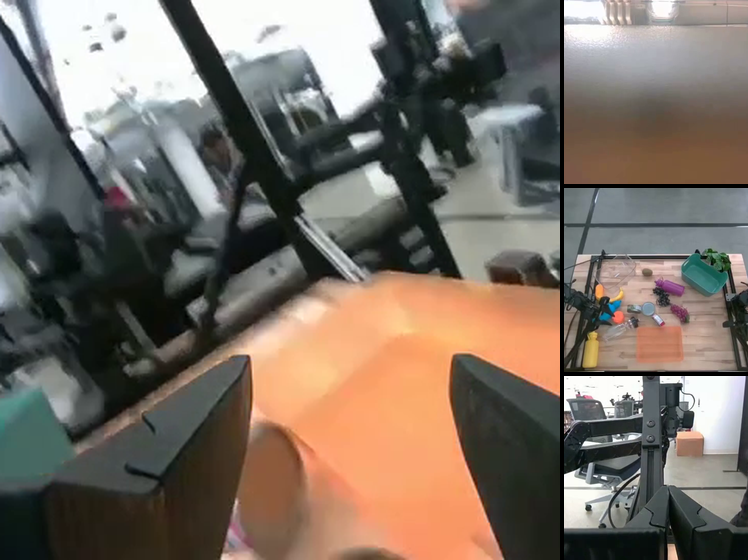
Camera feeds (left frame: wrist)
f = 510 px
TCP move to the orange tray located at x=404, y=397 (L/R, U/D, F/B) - 7.0 cm to the right, 17.6 cm down, 26.5 cm forward.
